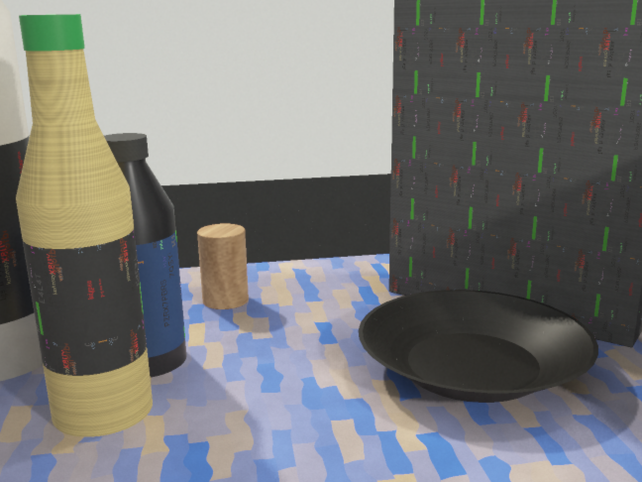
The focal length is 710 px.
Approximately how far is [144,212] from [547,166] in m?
0.280

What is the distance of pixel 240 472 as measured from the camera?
37.3 cm

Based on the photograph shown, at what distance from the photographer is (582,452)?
0.386 meters

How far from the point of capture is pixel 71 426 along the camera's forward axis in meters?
0.406

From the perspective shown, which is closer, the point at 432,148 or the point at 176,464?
the point at 176,464

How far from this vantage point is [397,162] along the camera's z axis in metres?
0.571

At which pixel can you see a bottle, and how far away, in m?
(79, 244), 0.372 m

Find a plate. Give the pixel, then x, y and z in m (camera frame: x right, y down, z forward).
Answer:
[478, 343], at (0.112, 0.073, 0.504)

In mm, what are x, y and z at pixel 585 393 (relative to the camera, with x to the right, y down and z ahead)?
(167, 96, 445)

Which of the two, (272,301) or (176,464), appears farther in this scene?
(272,301)

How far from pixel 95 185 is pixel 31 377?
177 millimetres

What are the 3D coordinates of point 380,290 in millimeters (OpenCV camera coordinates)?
(52, 43, 614)

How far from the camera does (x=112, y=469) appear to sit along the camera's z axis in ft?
1.237

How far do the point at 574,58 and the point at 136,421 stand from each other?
365 millimetres

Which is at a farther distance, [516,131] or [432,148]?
[432,148]

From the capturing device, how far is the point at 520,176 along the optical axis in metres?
0.516

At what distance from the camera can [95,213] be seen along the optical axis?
37.2 cm

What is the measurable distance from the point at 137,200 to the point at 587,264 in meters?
0.314

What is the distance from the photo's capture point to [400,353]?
486mm

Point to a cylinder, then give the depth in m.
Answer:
[223,266], 0.567 m
